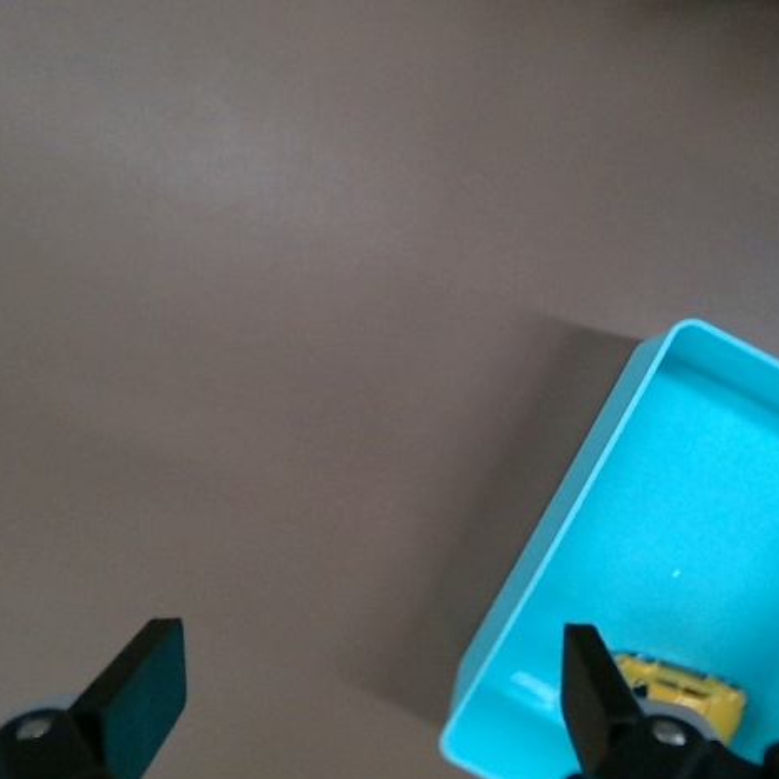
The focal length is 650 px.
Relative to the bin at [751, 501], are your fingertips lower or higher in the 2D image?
Lower.
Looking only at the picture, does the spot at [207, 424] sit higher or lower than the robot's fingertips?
Higher.
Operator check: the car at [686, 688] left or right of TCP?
Right.
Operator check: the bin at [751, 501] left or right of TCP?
Right.
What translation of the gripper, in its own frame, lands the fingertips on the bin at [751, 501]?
Right by 26.2 centimeters; down by 5.1 centimeters; forward by 31.2 centimeters.
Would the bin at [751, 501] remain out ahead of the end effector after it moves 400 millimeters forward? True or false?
False.
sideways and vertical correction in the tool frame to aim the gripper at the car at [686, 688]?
Right by 20.8 centimeters; down by 18.4 centimeters.
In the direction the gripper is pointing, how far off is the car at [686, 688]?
~28.5 centimeters.
